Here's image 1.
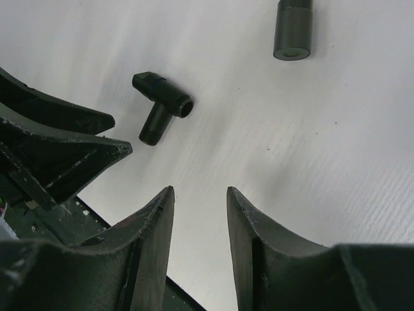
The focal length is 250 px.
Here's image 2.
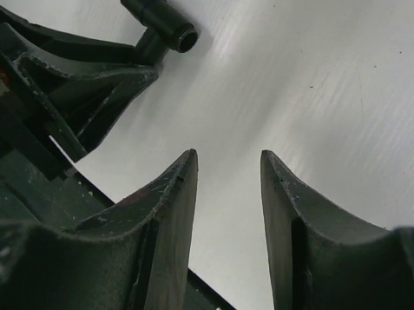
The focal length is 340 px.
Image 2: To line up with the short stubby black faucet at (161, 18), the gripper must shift left.
